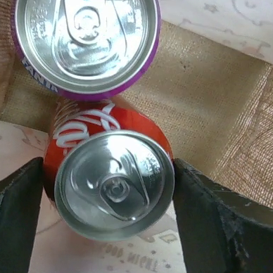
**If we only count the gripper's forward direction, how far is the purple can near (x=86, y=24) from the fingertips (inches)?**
0.4 in

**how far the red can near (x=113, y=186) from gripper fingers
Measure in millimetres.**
38 mm

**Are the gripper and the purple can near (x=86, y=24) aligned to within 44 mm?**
no

